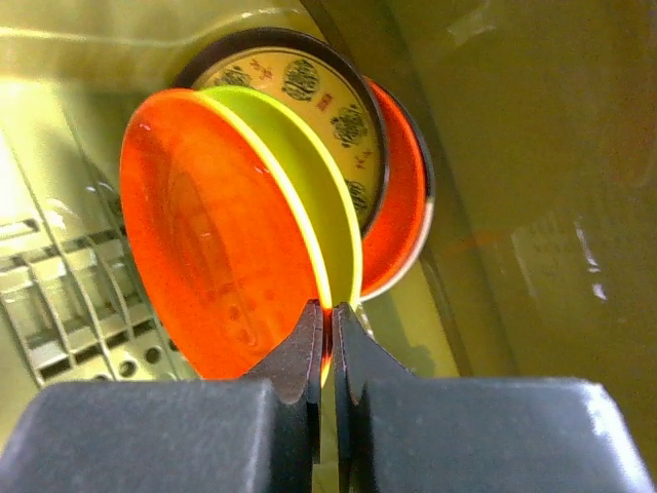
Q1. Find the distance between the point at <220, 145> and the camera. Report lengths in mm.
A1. Roughly 157 mm.

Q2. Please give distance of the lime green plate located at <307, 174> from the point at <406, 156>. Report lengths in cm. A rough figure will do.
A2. Roughly 10 cm.

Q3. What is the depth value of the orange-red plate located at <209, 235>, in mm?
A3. Roughly 194 mm.

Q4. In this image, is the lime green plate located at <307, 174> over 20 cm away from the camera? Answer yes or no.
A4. No.

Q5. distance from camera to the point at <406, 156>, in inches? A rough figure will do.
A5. Roughly 9 in.

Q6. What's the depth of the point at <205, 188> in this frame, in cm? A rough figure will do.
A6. Roughly 18 cm.

